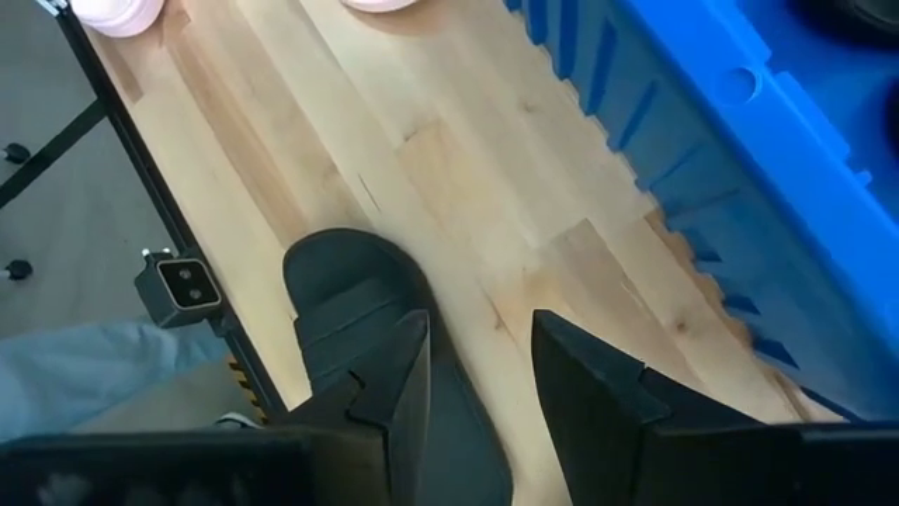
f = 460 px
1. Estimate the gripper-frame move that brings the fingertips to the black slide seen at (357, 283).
left: 72 mm, down: 72 mm, forward: 183 mm
